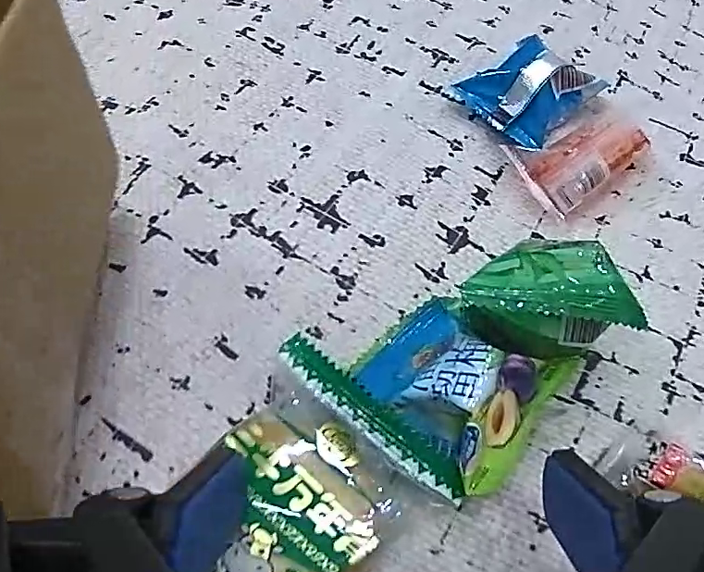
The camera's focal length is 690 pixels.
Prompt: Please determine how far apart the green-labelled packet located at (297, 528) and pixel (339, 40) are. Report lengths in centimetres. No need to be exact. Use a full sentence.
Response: A straight line from the green-labelled packet located at (297, 528) to pixel (339, 40) would be 21 centimetres long.

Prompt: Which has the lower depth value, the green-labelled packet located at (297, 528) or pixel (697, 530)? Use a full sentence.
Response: Depth-wise, of the green-labelled packet located at (297, 528) and pixel (697, 530), the nearer is pixel (697, 530).

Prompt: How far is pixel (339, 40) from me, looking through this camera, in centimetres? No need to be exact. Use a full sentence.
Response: The distance between the lens and pixel (339, 40) is 28 centimetres.

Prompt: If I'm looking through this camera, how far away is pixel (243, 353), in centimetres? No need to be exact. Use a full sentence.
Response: In camera coordinates, pixel (243, 353) has a depth of 20 centimetres.

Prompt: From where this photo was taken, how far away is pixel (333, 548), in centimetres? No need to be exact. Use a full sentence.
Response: The distance between the lens and pixel (333, 548) is 15 centimetres.

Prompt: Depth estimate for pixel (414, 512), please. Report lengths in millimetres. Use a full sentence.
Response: The distance from the camera to pixel (414, 512) is 174 millimetres.

